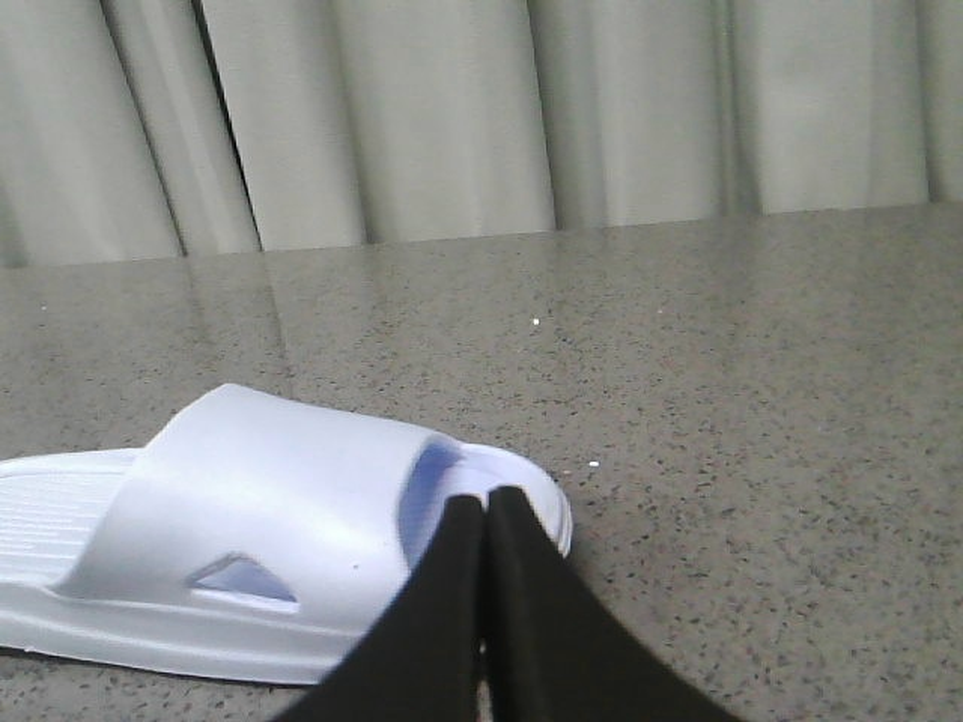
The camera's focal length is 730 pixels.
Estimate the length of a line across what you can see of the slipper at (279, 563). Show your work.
Real size: about 8.9 cm
Edge pixels: (269, 680), (294, 402)
Apparent size = sqrt((294 - 269)^2 + (680 - 402)^2) = 279 px
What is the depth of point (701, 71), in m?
0.581
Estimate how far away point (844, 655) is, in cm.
20.0
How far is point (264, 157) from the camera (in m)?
0.634
